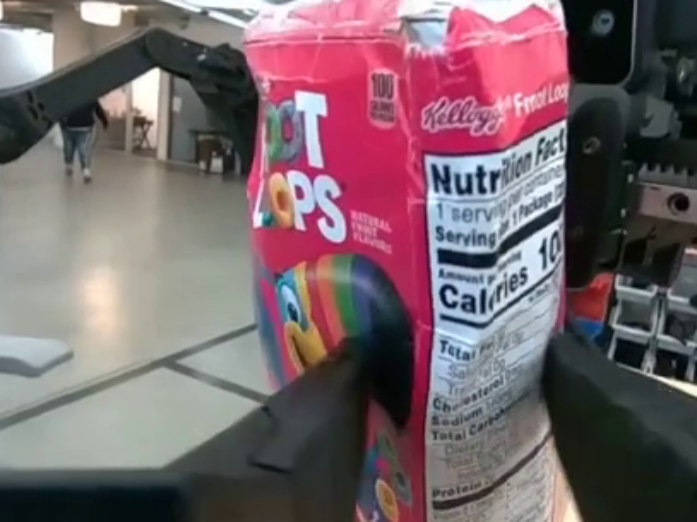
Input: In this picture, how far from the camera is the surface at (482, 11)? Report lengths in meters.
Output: The camera is 0.077m from the surface at (482, 11).
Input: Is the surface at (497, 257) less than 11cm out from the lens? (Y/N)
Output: Y
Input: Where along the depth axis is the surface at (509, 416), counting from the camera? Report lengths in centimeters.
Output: Maybe 10.0cm.
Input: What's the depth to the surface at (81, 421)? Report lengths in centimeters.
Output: About 208.1cm from the camera.
